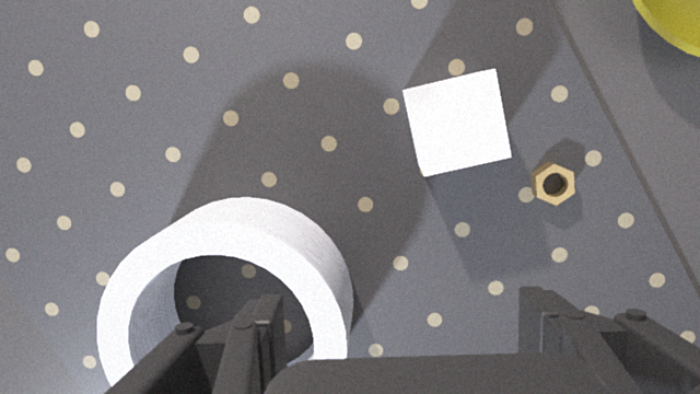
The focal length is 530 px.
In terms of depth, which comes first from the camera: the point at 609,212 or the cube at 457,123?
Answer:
the cube at 457,123
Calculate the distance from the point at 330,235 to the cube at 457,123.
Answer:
8.3 cm
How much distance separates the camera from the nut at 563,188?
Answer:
23.5 cm
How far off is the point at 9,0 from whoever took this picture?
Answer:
23.9 cm
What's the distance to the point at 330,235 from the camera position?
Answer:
25.1 cm
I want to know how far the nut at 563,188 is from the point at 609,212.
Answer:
2.6 cm
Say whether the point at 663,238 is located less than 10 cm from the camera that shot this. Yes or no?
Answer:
no
